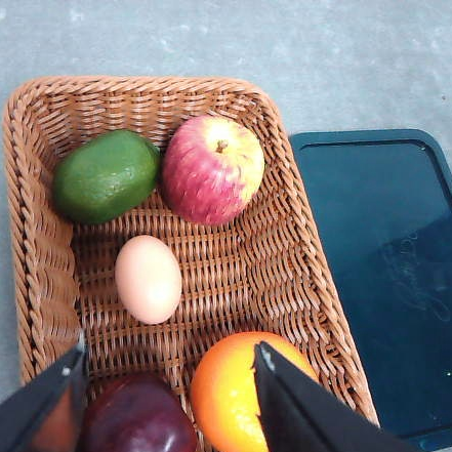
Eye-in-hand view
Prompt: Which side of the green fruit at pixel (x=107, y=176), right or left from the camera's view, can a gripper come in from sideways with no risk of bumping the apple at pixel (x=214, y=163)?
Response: left

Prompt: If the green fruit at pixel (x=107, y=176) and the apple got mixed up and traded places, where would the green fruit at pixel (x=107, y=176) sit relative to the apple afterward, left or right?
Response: right

